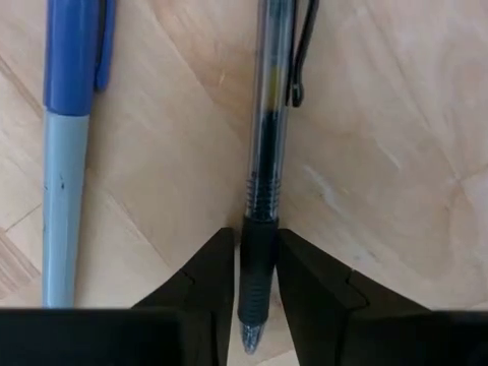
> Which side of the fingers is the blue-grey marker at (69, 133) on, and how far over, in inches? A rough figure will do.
Left: 2 inches
